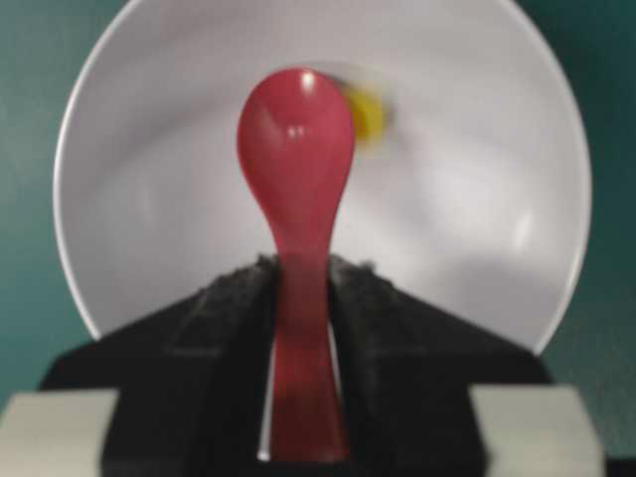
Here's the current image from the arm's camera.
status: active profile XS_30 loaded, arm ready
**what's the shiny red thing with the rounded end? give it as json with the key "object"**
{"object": "spoon"}

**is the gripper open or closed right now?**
closed, holding something

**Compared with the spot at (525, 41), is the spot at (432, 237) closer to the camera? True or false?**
false

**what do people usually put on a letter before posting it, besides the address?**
a postage stamp

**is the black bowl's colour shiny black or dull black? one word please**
white

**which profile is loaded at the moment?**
the loaded profile is XS_30.

